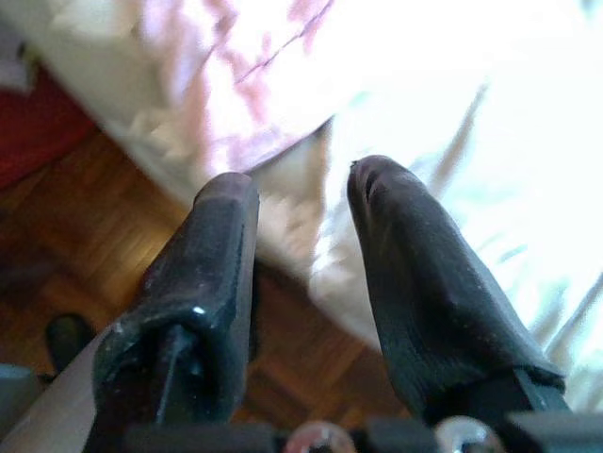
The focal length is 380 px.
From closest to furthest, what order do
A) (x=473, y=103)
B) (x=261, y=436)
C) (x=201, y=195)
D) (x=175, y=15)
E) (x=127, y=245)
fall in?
(x=261, y=436) → (x=201, y=195) → (x=175, y=15) → (x=473, y=103) → (x=127, y=245)

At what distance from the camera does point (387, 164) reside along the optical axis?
8.9 cm

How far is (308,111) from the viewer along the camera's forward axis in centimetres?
22.5

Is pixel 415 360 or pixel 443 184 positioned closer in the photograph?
pixel 415 360

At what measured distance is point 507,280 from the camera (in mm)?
268

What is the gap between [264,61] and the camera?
8.65 inches

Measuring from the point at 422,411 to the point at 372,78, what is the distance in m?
0.204

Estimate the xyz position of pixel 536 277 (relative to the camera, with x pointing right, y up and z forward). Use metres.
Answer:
(0.170, -0.039, 0.268)

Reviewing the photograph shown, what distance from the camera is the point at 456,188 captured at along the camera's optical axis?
0.851 ft

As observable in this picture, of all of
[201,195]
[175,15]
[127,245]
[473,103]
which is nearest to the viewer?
[201,195]

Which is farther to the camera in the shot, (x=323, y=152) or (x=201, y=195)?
(x=323, y=152)

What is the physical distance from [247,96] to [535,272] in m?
0.232

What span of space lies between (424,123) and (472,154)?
41 mm

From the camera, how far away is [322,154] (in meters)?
0.234

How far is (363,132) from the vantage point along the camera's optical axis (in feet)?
0.775

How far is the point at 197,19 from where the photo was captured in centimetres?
21.2

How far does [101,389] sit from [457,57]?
0.271 metres

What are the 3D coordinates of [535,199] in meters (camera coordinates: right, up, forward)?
(0.166, 0.017, 0.263)

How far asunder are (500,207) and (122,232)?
2.403 feet

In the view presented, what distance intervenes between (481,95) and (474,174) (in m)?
0.054

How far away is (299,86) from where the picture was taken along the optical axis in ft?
0.728

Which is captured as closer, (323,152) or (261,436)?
(261,436)

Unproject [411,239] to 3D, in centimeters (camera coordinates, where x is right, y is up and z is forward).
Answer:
(1.9, -0.3, 6.4)
